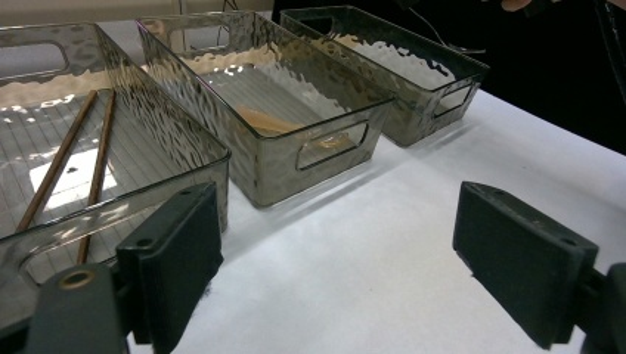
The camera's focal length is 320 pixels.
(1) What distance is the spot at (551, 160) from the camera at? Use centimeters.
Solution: 41.7 cm.
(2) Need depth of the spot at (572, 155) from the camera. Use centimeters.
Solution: 43.4 cm.
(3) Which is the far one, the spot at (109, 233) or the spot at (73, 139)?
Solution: The spot at (73, 139).
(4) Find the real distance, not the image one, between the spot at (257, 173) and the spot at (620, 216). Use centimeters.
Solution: 39.7 cm.
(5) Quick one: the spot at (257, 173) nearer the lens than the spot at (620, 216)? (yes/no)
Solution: Yes.
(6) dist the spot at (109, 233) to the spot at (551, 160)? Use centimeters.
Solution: 50.1 cm.
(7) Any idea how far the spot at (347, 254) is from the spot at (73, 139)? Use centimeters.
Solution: 27.4 cm.
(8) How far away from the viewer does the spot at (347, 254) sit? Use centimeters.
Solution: 25.7 cm.
